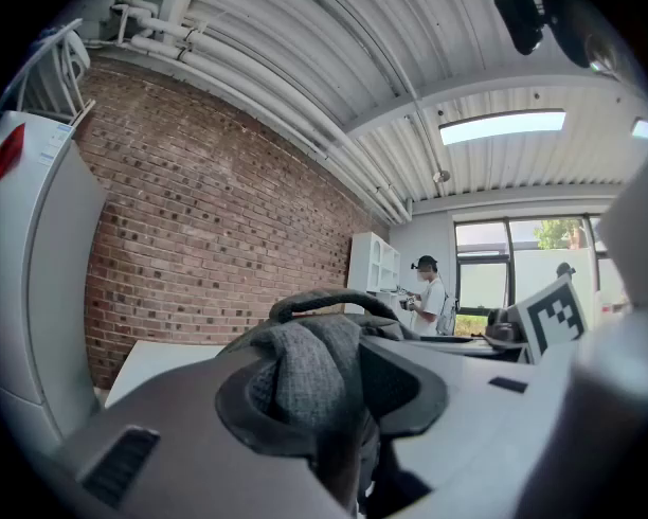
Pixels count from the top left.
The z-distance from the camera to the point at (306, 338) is 0.091 m.
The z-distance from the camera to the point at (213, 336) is 0.882 m.
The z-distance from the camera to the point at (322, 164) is 1.642 m.
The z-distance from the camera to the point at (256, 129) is 1.096 m.
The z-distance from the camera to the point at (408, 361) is 0.066 m.
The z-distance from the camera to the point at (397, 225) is 2.809 m.
